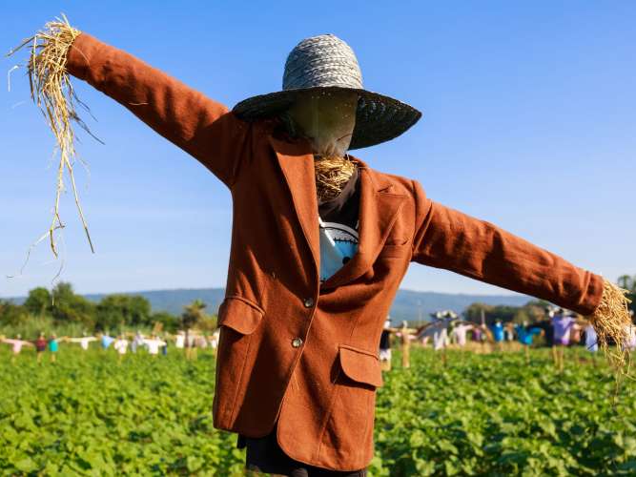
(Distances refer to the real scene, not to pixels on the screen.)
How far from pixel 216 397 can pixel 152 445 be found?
401cm

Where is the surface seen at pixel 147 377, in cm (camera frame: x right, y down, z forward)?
(-313, 254, 1369)

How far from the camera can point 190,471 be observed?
497 centimetres

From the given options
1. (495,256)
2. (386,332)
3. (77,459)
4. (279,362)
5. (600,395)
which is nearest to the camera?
(279,362)

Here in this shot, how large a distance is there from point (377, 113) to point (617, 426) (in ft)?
13.5

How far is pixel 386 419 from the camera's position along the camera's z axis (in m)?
7.27

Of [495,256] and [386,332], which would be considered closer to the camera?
[495,256]

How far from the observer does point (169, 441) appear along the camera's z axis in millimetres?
6082

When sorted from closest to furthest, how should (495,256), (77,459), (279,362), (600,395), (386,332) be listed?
1. (279,362)
2. (495,256)
3. (77,459)
4. (600,395)
5. (386,332)

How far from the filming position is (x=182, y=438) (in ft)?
20.2

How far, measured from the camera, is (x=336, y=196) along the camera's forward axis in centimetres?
221

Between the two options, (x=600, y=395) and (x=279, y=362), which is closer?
(x=279, y=362)

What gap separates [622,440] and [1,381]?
468 inches

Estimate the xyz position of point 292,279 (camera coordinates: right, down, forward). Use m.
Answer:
(-0.07, 0.11, 2.03)

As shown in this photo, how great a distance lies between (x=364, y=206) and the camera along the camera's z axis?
215 cm

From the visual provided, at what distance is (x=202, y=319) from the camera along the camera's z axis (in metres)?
38.0

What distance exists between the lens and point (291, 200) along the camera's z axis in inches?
80.6

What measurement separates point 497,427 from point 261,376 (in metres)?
4.51

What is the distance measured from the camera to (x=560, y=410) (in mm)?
7077

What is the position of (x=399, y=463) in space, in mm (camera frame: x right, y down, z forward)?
(602, 1669, 5565)

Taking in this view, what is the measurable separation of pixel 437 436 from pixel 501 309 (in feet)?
239

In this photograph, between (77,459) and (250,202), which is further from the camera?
(77,459)

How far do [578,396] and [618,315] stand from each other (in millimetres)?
7285
